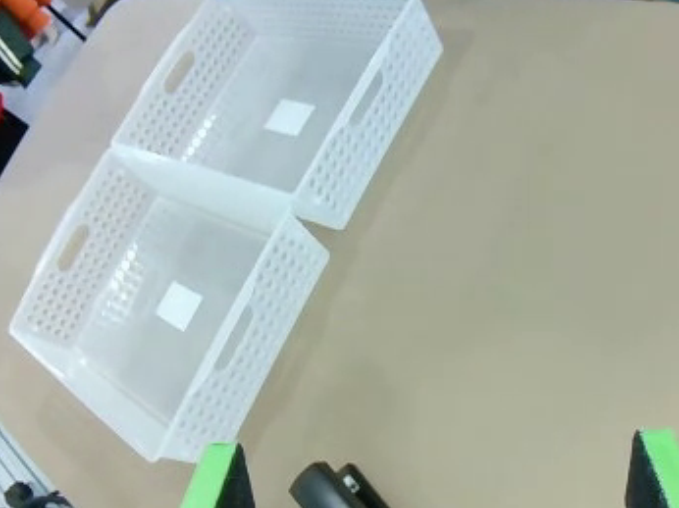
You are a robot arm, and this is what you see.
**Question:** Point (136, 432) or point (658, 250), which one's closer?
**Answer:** point (658, 250)

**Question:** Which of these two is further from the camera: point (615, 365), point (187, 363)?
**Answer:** point (187, 363)

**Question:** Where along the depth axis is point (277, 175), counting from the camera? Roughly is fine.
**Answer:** 65 centimeters

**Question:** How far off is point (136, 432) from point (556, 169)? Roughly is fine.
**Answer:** 37 centimeters

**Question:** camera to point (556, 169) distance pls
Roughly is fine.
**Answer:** 49 centimeters

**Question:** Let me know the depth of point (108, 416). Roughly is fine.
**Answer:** 53 centimeters

